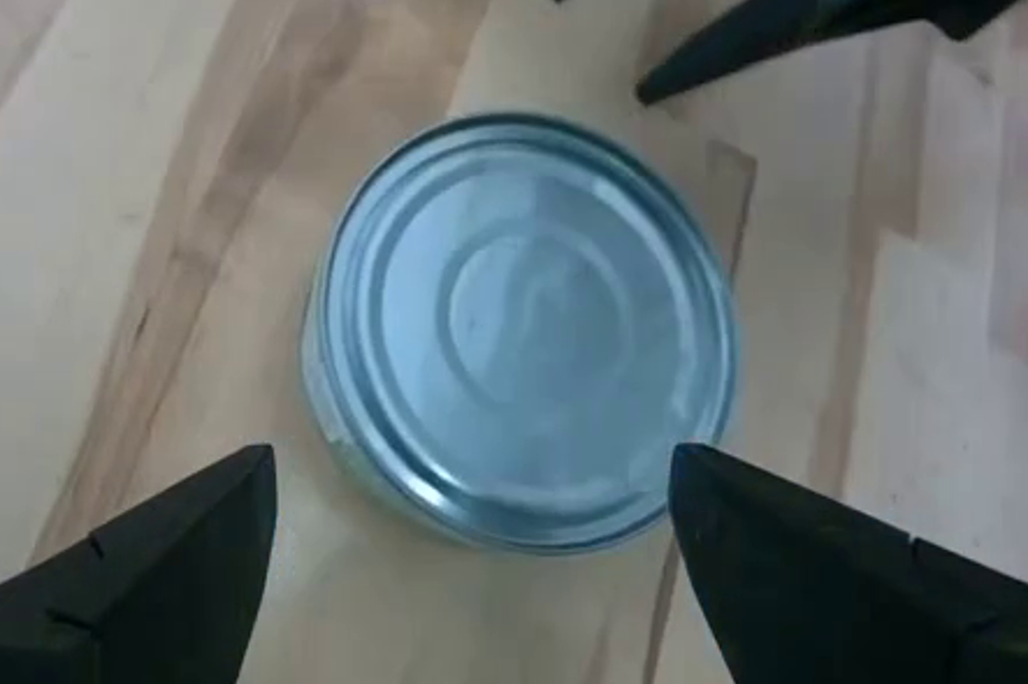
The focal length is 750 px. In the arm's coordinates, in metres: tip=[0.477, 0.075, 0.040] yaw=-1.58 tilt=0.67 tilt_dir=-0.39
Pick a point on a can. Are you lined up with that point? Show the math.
Can: at (523, 323)
Spot straight below the gripper: (445, 481)
Error right in the image ≈ 0.016 m
Error up in the image ≈ 0.029 m
Image right, in the arm's axes = (cos(yaw), sin(yaw)) = (cos(-1.58), sin(-1.58)) = (-0.009, -1.000)
Image up, in the arm's axes = (-sin(yaw), cos(yaw)) = (1.000, -0.009)
Move = error right · image right + error up · image up = 0.016 · (-0.009, -1.000) + 0.029 · (1.000, -0.009) = (0.029, -0.016) m
New position = tip + move = (0.477, 0.075) + (0.029, -0.016) = (0.506, 0.059) m
Length of the move = √(0.029² + (-0.016)²) = 0.033 m
Lined up (within 0.02 m)? 0.033 ≥ 0.02, so no
